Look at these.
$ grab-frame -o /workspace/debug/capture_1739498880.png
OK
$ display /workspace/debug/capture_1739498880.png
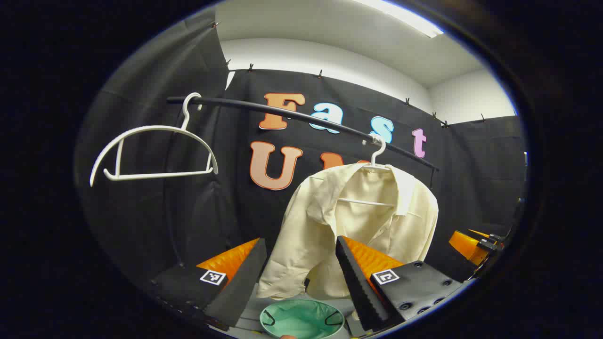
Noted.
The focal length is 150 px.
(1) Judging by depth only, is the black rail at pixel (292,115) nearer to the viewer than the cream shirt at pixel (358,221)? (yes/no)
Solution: Yes.
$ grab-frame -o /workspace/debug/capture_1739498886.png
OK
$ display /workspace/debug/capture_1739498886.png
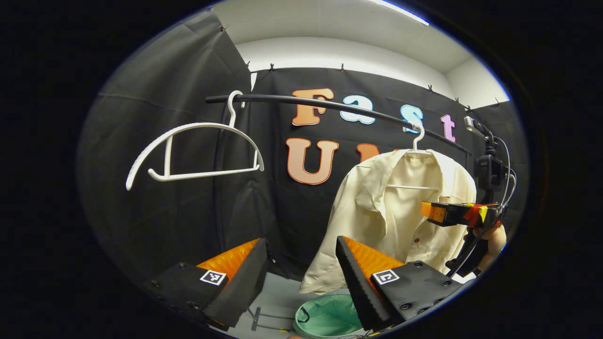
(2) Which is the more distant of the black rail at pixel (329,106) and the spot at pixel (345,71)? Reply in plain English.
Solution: It's the spot at pixel (345,71).
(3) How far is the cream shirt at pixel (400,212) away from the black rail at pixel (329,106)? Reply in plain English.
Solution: About 33.3 cm apart.
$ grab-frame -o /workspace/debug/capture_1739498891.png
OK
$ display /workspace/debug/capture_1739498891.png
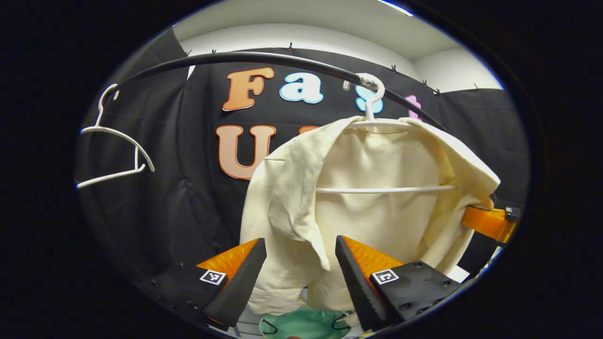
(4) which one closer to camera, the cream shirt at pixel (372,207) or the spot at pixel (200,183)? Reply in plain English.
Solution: The cream shirt at pixel (372,207), by the look of it.
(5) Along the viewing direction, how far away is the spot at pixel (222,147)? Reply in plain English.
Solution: It's about 70.8 cm away.
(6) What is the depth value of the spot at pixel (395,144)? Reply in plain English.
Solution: I'd say 17.0 cm.
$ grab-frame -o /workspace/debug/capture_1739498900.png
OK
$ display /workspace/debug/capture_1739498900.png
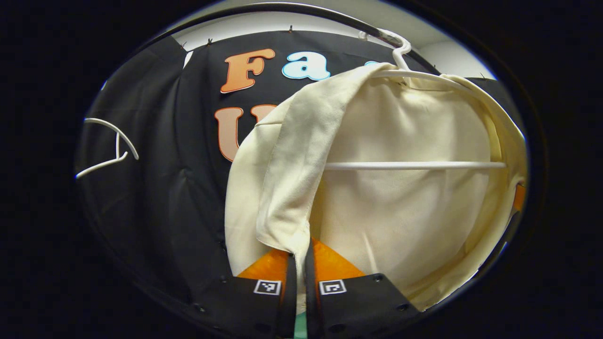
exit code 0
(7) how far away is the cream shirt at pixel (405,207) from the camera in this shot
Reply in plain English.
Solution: The depth is 12.5 cm.
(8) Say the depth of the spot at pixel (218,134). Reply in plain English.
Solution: The camera is 64.2 cm from the spot at pixel (218,134).
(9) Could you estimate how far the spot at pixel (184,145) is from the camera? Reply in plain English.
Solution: Depth: 61.0 cm.
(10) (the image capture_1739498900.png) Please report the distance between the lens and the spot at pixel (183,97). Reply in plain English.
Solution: About 53.9 cm.
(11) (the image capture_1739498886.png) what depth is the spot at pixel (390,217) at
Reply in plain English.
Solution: Approximately 31.9 cm.
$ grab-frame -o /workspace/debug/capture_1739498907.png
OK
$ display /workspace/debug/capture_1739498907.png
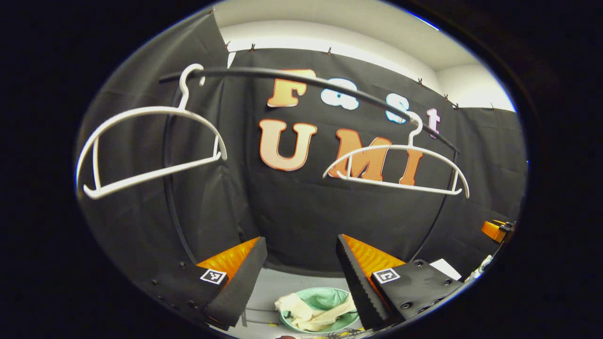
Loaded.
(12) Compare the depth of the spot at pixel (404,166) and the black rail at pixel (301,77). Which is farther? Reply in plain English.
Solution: That's the spot at pixel (404,166).
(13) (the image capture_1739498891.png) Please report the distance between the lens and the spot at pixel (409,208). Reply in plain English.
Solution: Around 16.3 cm.
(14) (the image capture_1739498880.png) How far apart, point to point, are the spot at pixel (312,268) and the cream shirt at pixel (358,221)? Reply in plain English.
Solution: Around 25.3 cm, point to point.
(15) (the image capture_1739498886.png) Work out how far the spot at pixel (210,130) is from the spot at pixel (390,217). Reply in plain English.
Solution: They're about 76.7 cm apart.
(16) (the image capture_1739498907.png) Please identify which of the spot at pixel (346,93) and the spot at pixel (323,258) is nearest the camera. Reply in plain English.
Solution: That's the spot at pixel (346,93).
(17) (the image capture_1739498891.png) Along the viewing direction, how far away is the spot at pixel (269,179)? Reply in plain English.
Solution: Approximately 23.6 cm.
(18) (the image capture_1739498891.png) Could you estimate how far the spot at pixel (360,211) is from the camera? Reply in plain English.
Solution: 18.5 cm from the camera.
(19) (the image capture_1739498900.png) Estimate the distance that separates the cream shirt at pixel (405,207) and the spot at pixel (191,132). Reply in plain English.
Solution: About 90.0 cm, straight-line.
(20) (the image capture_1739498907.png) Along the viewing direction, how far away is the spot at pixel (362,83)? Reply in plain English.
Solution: That's 75.6 cm.
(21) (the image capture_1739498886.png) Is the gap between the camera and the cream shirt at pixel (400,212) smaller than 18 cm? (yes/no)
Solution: No.
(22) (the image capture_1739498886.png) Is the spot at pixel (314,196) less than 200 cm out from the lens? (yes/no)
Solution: Yes.
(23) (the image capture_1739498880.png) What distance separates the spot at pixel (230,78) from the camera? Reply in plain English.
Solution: Depth: 87.0 cm.
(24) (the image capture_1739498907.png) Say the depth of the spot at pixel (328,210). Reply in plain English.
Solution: It's 90.2 cm away.
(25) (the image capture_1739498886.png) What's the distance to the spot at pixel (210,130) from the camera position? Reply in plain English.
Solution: The depth is 57.2 cm.
